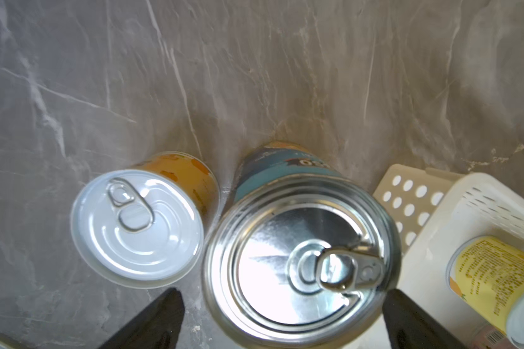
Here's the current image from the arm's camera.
Along the tool's pointing axis, how far past the tip is the yellow can at (523, 295) in cm? Round it. 6
Left/right offset of the yellow can at (523, 295) with respect to the end effector in cm? Round it. Positive means right. 21
